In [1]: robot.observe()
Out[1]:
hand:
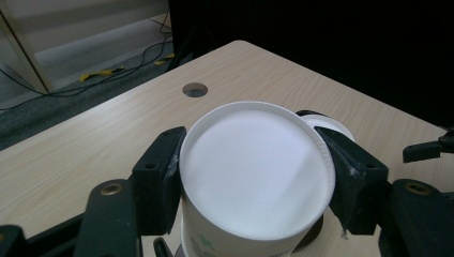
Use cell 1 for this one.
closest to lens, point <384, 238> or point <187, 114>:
point <384, 238>
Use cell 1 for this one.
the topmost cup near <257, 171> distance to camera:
8.2 centimetres
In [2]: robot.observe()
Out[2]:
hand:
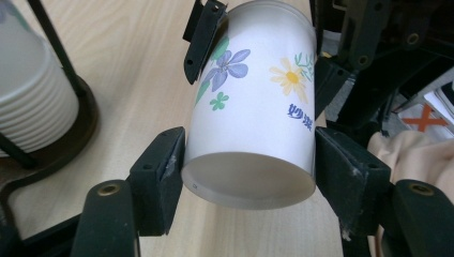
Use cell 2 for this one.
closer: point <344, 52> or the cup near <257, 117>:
the cup near <257, 117>
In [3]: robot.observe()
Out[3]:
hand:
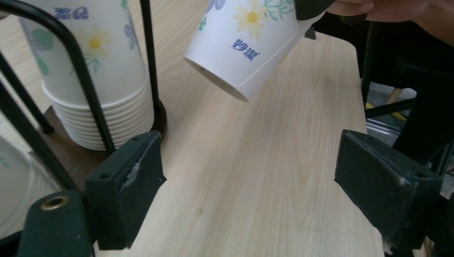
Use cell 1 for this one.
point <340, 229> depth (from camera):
28.7 centimetres
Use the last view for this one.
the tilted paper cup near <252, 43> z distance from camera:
13.2 centimetres
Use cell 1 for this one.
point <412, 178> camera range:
35.3 centimetres
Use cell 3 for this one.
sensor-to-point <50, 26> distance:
10.1 centimetres
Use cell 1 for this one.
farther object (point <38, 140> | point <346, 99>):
point <346, 99>
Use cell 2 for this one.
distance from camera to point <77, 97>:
18.7 centimetres
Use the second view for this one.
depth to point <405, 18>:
10.2 centimetres
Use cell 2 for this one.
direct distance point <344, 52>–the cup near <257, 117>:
7.1 centimetres
